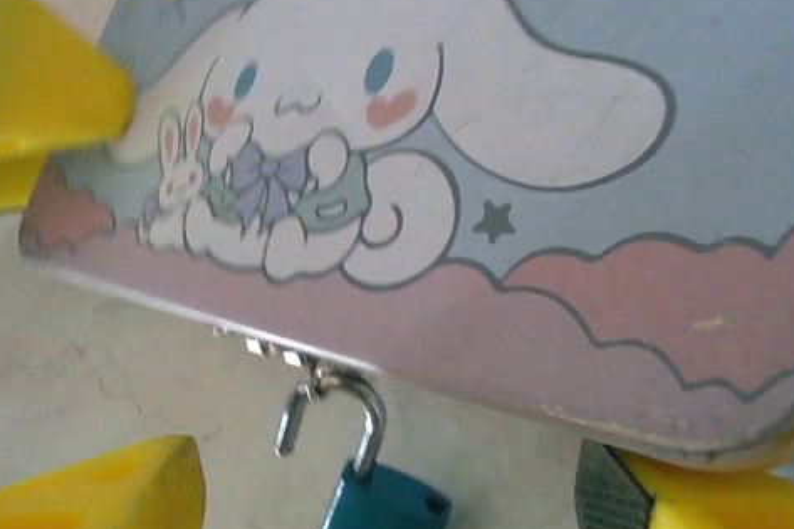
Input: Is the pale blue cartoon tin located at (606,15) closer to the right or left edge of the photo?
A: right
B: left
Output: A
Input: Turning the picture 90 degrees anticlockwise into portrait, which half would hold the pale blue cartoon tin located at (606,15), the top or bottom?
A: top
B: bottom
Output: A
